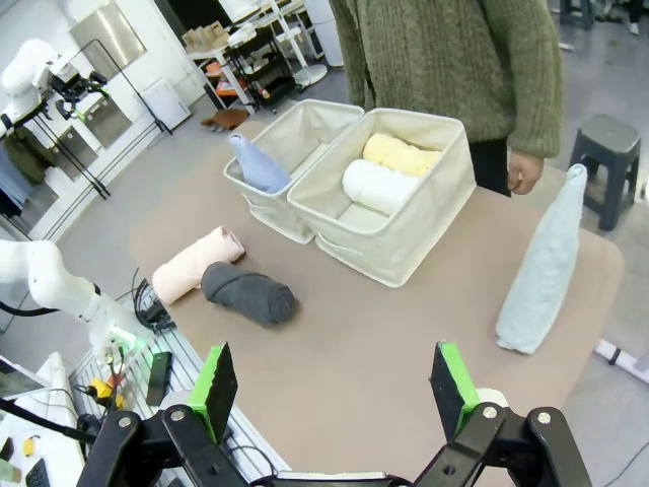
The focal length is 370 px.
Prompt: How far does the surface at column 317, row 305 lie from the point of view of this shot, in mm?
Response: 650 mm

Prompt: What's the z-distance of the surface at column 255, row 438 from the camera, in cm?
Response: 68.4 cm

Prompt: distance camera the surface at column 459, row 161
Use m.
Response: 0.590 m

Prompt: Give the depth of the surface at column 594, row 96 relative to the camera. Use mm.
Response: 1891 mm

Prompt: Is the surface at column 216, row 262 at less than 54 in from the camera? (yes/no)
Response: yes

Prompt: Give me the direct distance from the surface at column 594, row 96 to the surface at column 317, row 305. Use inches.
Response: 99.9 in

